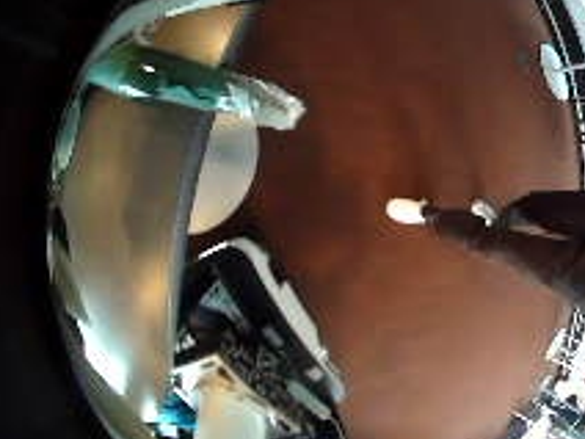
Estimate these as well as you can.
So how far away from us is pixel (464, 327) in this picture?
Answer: Maybe 0.751 m.
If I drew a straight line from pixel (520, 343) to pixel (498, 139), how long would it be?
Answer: Somewhere around 1.722 m.
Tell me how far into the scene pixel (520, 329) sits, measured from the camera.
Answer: About 0.769 m.
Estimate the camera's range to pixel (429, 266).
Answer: Approximately 0.711 m.
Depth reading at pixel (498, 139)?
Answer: Approximately 0.672 m.
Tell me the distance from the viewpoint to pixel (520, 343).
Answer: It's 0.790 m away.
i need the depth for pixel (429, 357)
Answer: It's roughly 0.763 m from the lens.
